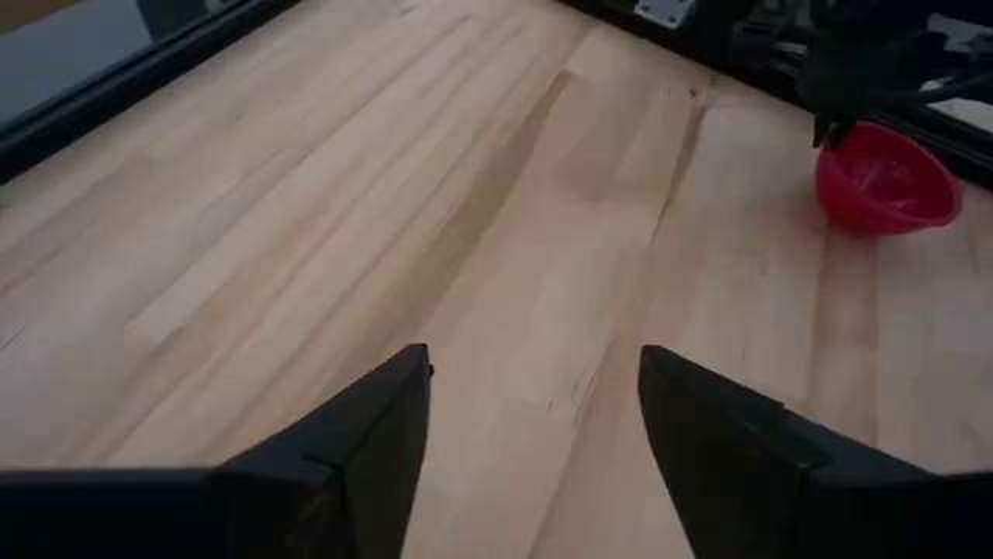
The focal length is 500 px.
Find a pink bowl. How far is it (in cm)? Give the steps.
Location: (885, 176)
Edge pixels: (815, 188), (947, 168)
Size in pixels = sqrt((947 - 815)^2 + (188 - 168)^2) = 134 px
True size ≈ 12.1 cm
Distance = focal length * true size / size in pixels = 500 * 12.1 / 134 = 45.1 cm
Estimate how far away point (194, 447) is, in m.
0.252
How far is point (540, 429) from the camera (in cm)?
29.3
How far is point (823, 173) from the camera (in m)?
0.432
